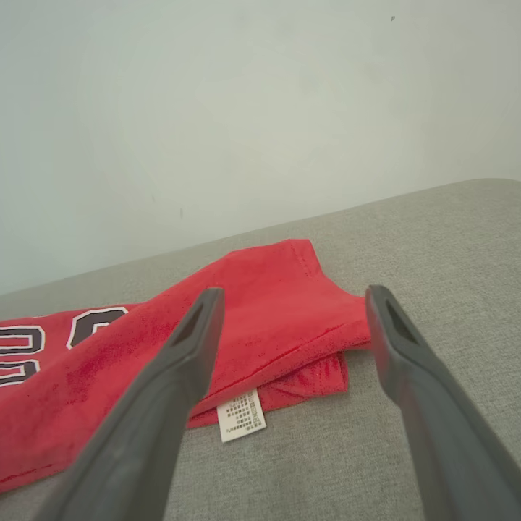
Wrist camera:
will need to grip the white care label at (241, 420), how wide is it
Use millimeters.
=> Close to 27mm.
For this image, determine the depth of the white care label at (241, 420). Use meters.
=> About 0.209m.
